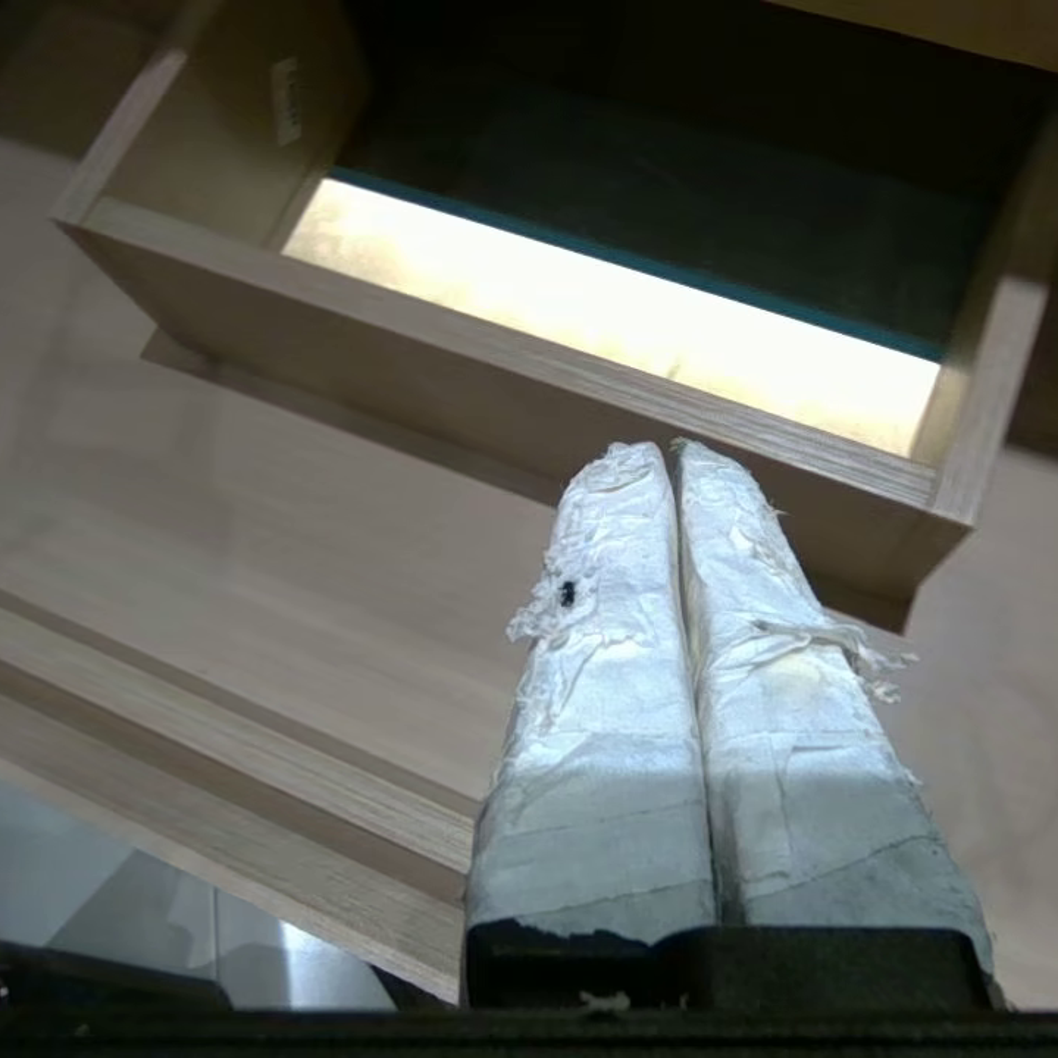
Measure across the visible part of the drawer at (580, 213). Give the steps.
True size ≈ 41.1 cm
Edges: (154, 58), (1022, 375)
Apparent size = √((1022 - 154)² + (375 - 58)²) = 924 px
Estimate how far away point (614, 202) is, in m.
0.578
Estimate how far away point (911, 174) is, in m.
0.572
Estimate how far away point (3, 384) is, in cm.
53.0
